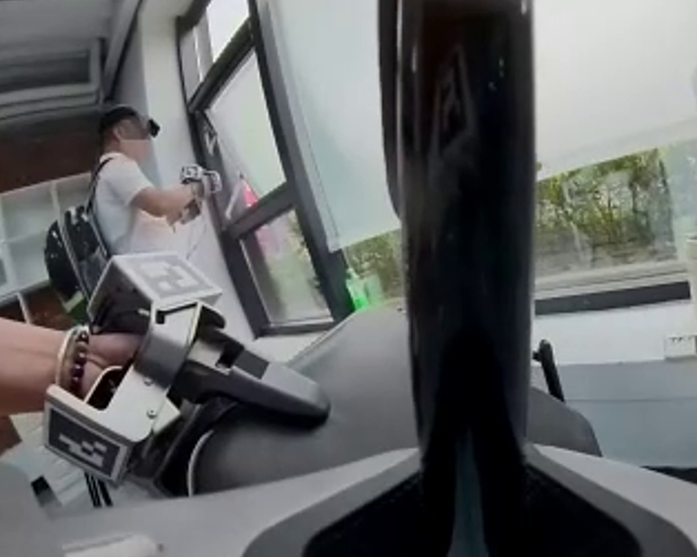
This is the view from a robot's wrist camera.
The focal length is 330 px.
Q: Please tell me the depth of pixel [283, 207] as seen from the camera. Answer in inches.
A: 62.2 inches or so.
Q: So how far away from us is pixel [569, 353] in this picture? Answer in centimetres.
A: About 53.8 centimetres from the camera.
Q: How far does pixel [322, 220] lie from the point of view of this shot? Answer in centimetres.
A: The camera is 140.5 centimetres from pixel [322, 220].
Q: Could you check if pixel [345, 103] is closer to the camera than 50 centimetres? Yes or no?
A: No.
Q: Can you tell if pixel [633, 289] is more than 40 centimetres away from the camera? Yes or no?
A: Yes.
